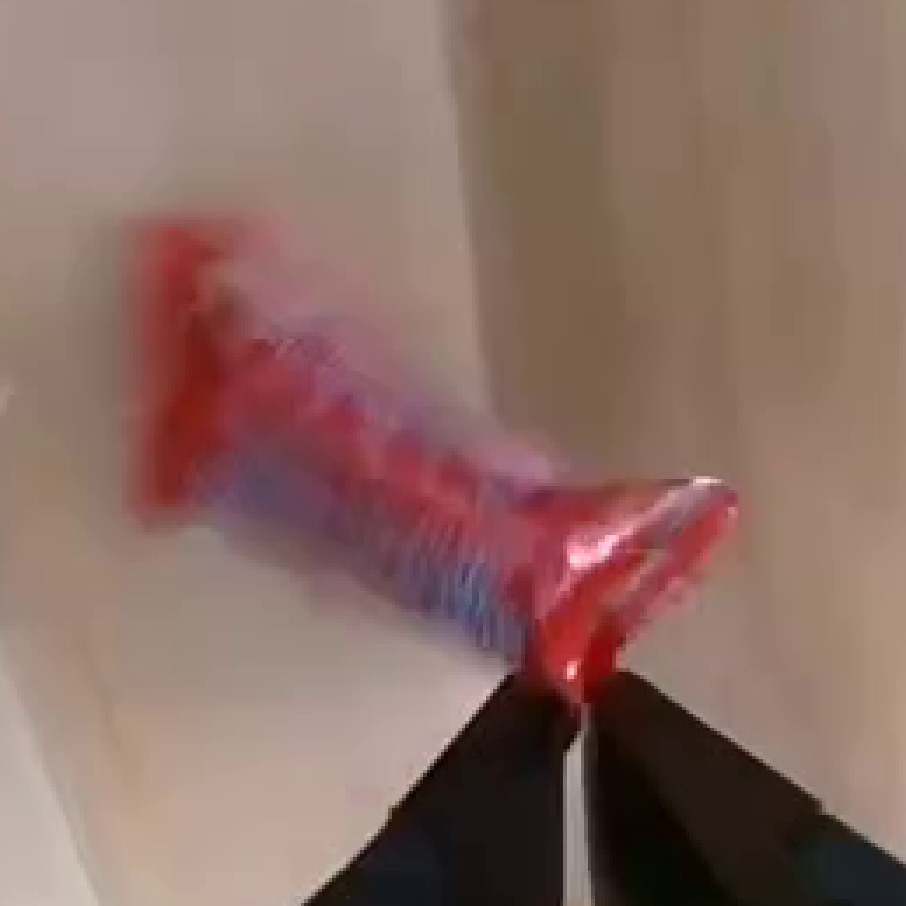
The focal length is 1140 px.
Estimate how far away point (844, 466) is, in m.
0.117
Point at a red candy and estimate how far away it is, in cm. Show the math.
Location: (299, 449)
Opposite edges: (142, 339), (648, 617)
Size in pixels = √((648 − 142)² + (617 − 339)²) = 577 px
True size ≈ 5.5 cm
Depth = focal length × true size ÷ size in pixels = 1140 × 5.5 ÷ 577 = 10.9 cm
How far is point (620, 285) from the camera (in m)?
0.108
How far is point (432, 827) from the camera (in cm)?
7.2
